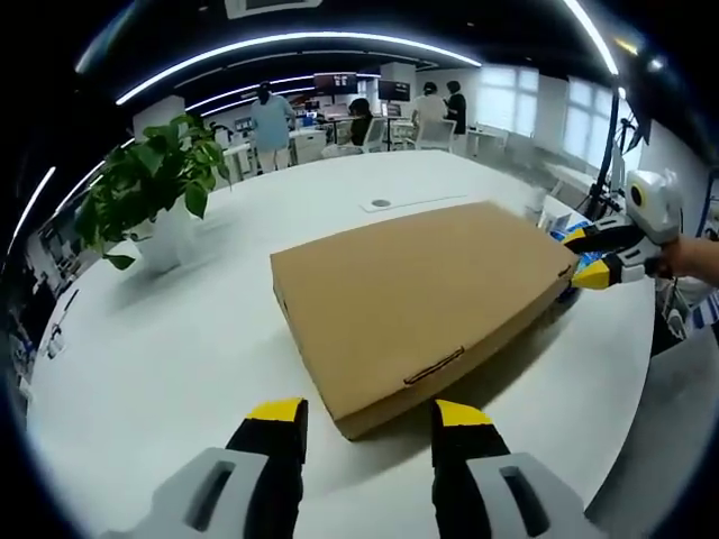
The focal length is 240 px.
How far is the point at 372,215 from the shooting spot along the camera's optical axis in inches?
17.68

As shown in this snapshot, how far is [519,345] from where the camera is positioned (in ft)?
0.731

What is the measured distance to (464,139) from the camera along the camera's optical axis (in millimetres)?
3050

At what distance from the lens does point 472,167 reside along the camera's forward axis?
2.632 ft

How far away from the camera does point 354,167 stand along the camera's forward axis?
74.1cm

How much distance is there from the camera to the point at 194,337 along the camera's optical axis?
241 mm

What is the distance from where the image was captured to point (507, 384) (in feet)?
0.630

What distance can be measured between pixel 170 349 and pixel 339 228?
13.49 inches

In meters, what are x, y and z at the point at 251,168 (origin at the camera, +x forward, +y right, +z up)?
(2.539, -1.587, 1.651)

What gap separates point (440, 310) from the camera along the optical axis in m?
0.145

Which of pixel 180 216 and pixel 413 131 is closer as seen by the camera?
pixel 180 216

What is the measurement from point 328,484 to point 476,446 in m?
0.140

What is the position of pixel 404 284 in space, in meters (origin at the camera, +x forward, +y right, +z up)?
(0.161, 0.024, 0.006)

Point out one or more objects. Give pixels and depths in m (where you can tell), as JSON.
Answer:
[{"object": "white tabletop", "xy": [169, 337], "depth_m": 0.238}, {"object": "potted plant", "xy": [152, 185]}]

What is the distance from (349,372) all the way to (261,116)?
2.740m

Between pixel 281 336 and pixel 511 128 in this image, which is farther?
pixel 511 128

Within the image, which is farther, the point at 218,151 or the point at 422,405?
the point at 218,151

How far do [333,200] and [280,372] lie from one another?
423 millimetres
